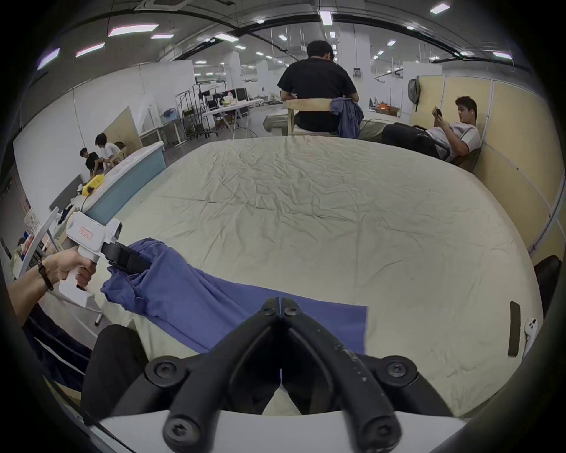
- the surface at <164, 282> / the surface at <420, 198> distance: 28.8 in.
- the surface at <258, 218> / the surface at <396, 147> distance: 36.5 in.
- the surface at <201, 134> / the surface at <366, 286> distance: 204.3 in.
- camera depth of the surface at <366, 286>: 10.3 in.
- the surface at <164, 282> observed depth: 10.7 in.
